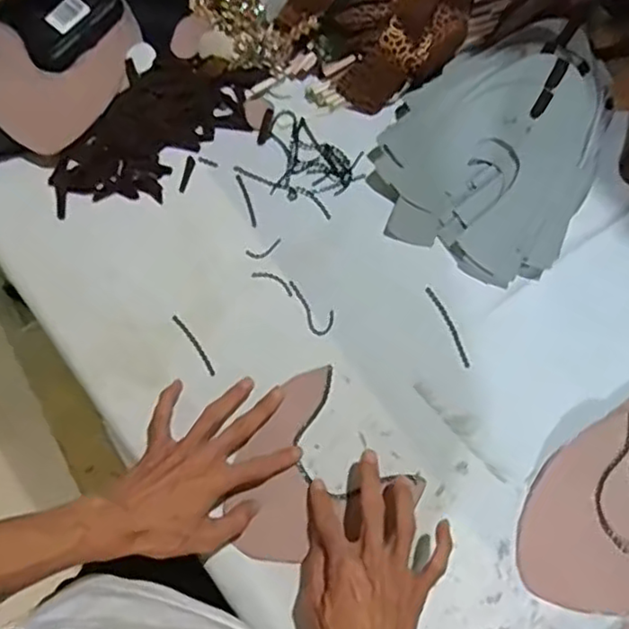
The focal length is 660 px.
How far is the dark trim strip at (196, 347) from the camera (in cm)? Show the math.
Edge pixels: (174, 314), (215, 375)
Actual span ≈ 7.1 cm
Span in the image = sqrt((215 - 174)^2 + (375 - 314)^2) = 73 px
Depth = focal length * actual span / span in the image = 660 * 7.1 / 73 = 64.2 cm
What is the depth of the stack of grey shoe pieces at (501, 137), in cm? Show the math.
Edge pixels: (579, 28), (461, 271)
Actual span ≈ 26.5 cm
Span in the image = sqrt((579 - 461)^2 + (271 - 28)^2) = 270 px
Depth = focal length * actual span / span in the image = 660 * 26.5 / 270 = 64.8 cm
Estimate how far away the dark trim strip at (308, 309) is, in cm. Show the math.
Edge pixels: (289, 285), (334, 317)
Actual span ≈ 5.5 cm
Span in the image = sqrt((334 - 289)^2 + (317 - 285)^2) = 55 px
Depth = focal length * actual span / span in the image = 660 * 5.5 / 55 = 66.0 cm
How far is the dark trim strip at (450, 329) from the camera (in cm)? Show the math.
Edge pixels: (429, 286), (470, 367)
Actual span ≈ 8.9 cm
Span in the image = sqrt((470 - 429)^2 + (367 - 286)^2) = 91 px
Depth = focal length * actual span / span in the image = 660 * 8.9 / 91 = 64.5 cm
